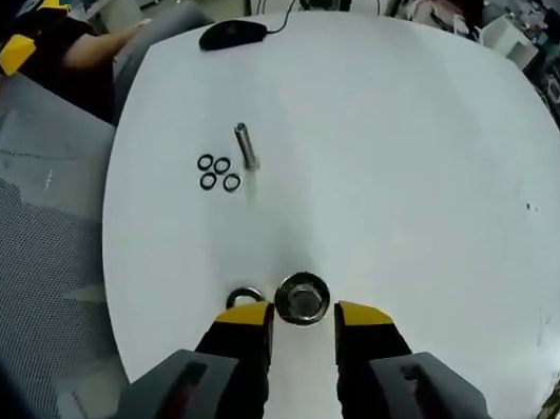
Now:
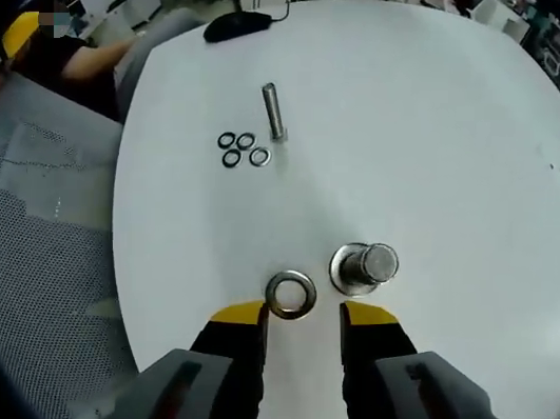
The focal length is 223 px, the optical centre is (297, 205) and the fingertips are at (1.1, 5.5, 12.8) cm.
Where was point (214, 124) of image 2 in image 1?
[197, 143]
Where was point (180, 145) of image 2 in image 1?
[166, 159]
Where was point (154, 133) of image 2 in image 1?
[143, 142]
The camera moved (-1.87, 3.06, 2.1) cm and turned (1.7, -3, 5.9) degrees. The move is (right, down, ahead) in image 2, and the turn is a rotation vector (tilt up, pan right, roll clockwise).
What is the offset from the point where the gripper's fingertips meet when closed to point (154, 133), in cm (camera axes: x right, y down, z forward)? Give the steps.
In image 1: (143, 142)
Lens distortion: too large to triangulate
Depth by eye ≈ 20.4 cm
Right of the camera ≈ -16.0 cm
Down from the camera ≈ -8.1 cm
Offset = (right, down, depth) - fingertips = (-16.0, -8.1, 20.4) - (1.1, 5.5, 12.8) = (-17.1, -13.6, 7.6) cm
Is that point where the fingertips would close? no
